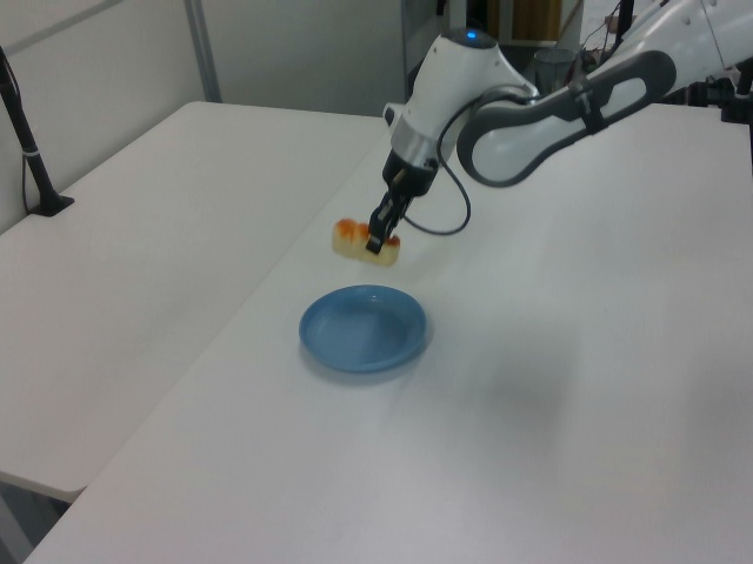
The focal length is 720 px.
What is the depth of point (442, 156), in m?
0.987
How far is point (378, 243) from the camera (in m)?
1.109
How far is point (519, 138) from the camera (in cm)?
84.7
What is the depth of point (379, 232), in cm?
107.3
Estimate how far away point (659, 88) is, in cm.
81.0
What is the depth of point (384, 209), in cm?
103.4
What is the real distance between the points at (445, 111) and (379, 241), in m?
0.251
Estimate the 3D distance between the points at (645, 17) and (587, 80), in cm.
10.2
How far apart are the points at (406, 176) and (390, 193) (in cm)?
3.8
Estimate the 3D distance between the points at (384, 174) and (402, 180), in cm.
3.6
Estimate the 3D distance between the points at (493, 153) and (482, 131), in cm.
2.9
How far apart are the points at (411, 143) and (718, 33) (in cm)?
38.6
